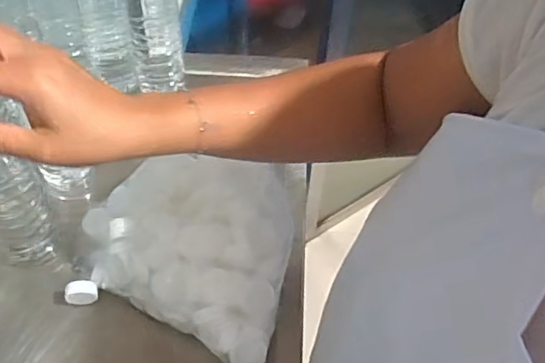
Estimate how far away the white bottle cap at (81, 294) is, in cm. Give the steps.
Edge pixels: (64, 292), (98, 292)
Actual span ≈ 3.3 cm
Apparent span = 98 − 64 = 34 px
Focal length ≈ 550 px
Depth = focal length × actual span ÷ apparent span = 550 × 3.3 ÷ 34 = 53.4 cm
